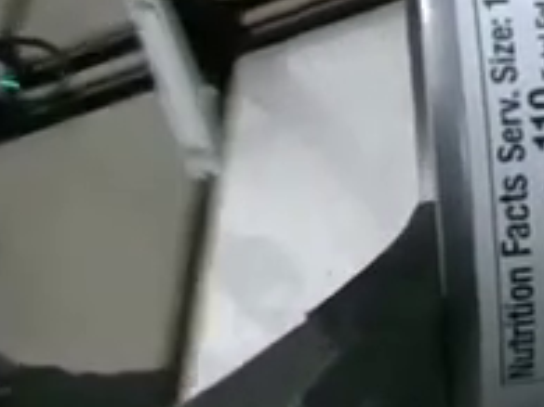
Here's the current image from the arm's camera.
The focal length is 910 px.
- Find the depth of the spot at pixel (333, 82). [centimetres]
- 69 centimetres, roughly.
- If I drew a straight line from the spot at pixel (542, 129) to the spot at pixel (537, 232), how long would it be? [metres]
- Somewhere around 0.01 metres.
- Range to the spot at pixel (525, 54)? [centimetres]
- That's 8 centimetres.
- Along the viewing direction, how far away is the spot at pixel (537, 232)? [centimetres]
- 8 centimetres or so.
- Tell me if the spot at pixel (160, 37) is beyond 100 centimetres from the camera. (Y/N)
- N
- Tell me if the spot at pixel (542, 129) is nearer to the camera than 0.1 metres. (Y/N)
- Y
